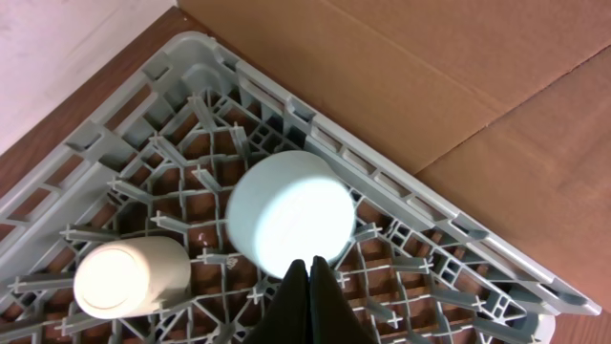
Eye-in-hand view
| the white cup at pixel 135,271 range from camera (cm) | 23.8 |
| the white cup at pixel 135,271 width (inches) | 2.4 |
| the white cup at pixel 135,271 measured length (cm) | 10.1 |
